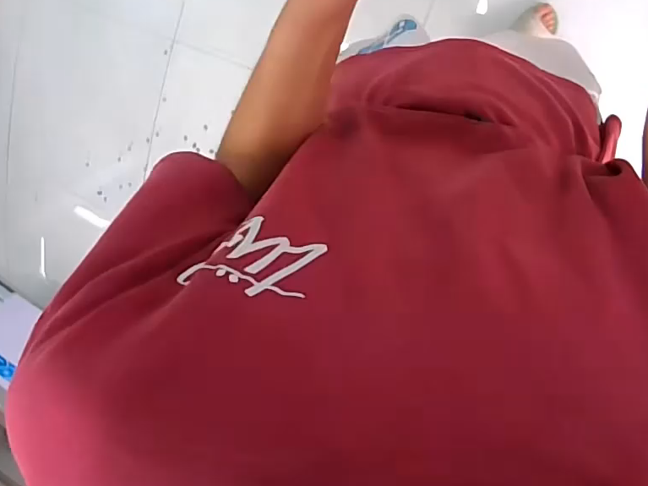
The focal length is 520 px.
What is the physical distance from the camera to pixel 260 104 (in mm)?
376

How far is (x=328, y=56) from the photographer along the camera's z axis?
1.161 ft

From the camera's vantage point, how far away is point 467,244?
0.316 m

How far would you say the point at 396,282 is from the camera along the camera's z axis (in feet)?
0.931
